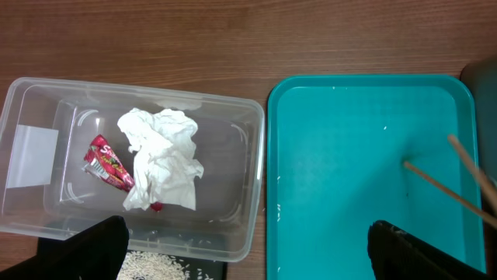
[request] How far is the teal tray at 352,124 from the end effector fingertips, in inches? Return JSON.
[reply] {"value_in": 13.3}
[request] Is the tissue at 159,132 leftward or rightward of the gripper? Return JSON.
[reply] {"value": "left"}
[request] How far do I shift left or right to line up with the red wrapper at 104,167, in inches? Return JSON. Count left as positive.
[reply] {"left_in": 8.0}
